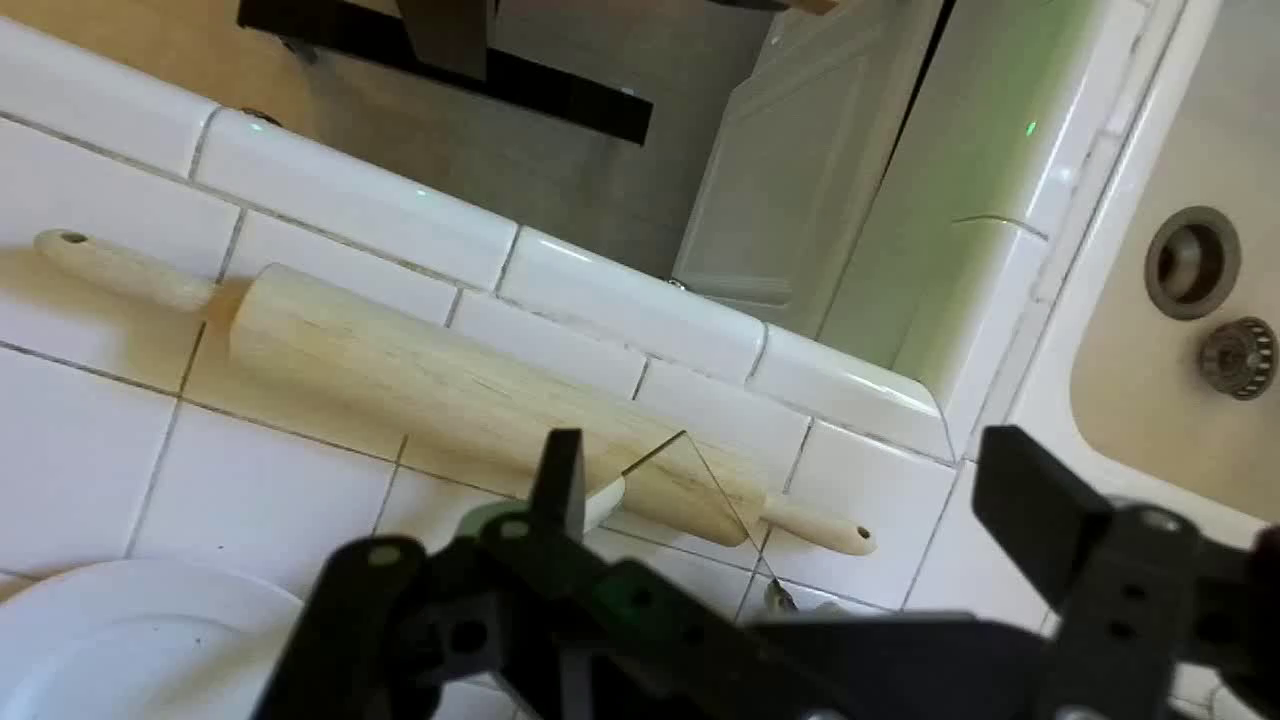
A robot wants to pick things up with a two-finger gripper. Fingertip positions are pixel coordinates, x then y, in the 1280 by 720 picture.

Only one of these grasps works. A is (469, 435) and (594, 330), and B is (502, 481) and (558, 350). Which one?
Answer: B

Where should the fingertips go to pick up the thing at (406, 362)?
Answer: [[497, 481], [553, 347]]

